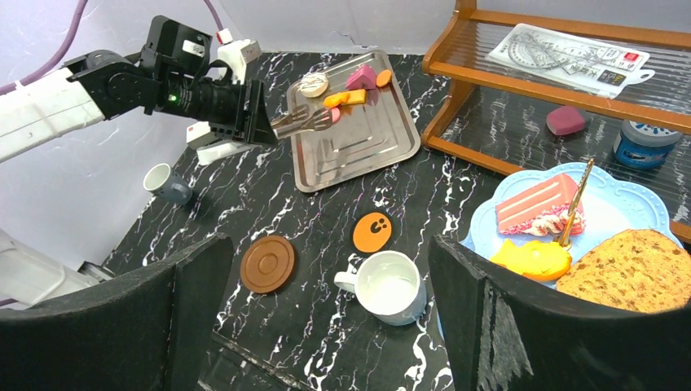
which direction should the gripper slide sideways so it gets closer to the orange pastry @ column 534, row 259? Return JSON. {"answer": "right"}
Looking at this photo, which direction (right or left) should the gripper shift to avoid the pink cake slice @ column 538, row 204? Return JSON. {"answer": "left"}
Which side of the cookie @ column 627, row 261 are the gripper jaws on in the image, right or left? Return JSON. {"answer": "left"}
